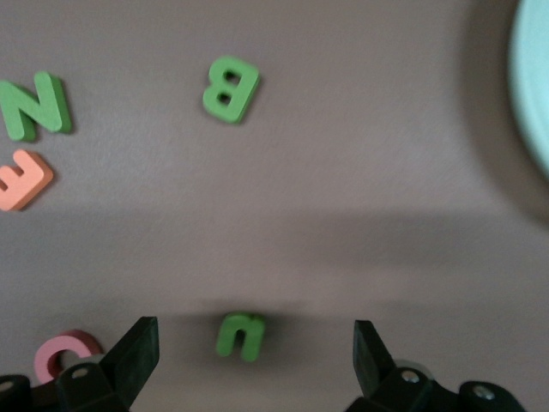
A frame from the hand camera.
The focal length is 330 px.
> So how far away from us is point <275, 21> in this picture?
0.183 metres
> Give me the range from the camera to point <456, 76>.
0.187 metres
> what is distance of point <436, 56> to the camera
0.186 metres
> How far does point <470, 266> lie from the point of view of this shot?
0.193 metres
